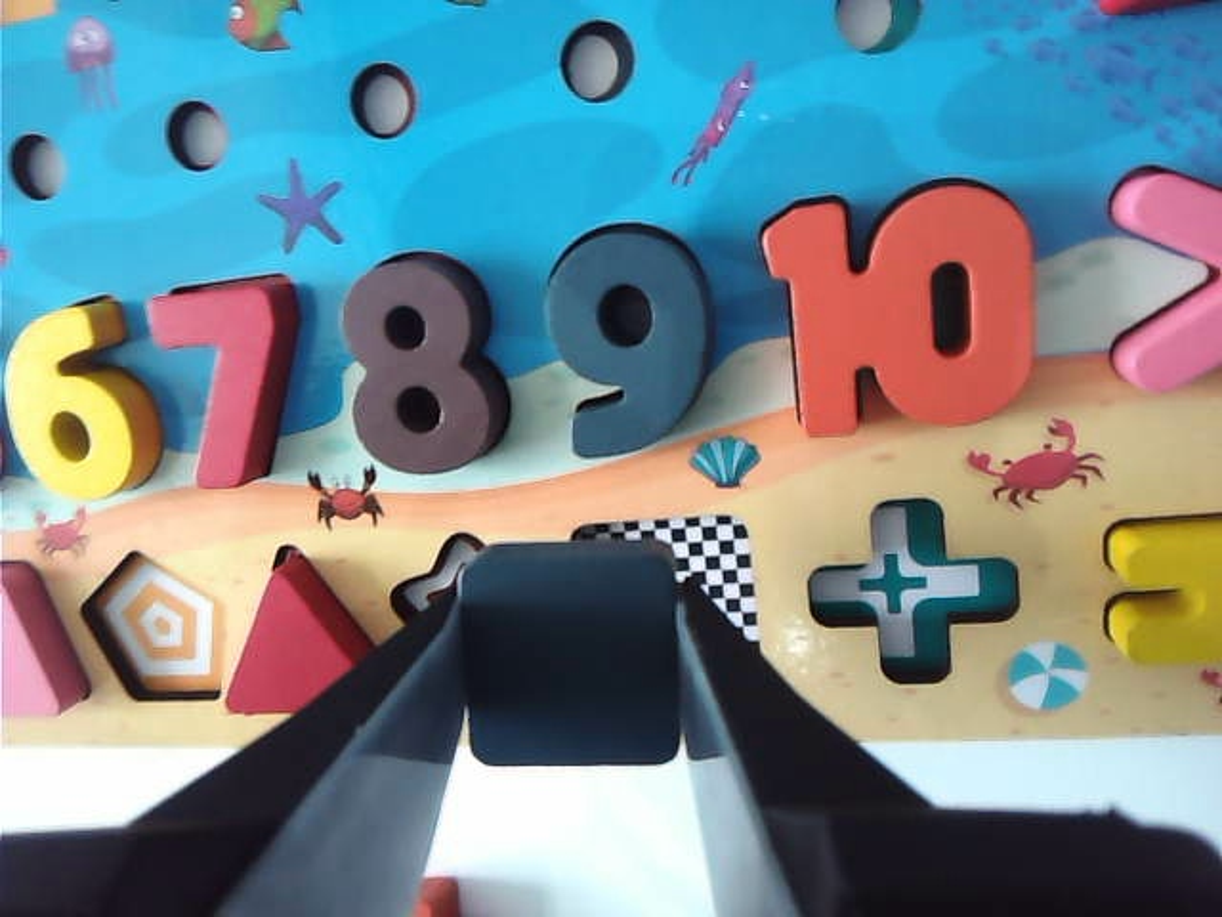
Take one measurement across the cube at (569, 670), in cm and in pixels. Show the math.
Actual size: about 3.1 cm
Edge pixels: (567, 544), (572, 765)
Size in pixels = sqrt((572 - 567)^2 + (765 - 544)^2) = 221 px
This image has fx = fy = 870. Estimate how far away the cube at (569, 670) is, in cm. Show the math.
Distance from the camera = focal length * actual size / size in pixels = 870 * 3.1 / 221 = 12.2 cm
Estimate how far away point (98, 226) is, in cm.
17.1
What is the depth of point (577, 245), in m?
0.16
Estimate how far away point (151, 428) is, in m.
0.18
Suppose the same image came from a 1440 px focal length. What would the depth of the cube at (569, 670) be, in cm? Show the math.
Distance from the camera = focal length * actual size / size in pixels = 1440 * 3.1 / 221 = 20.2 cm
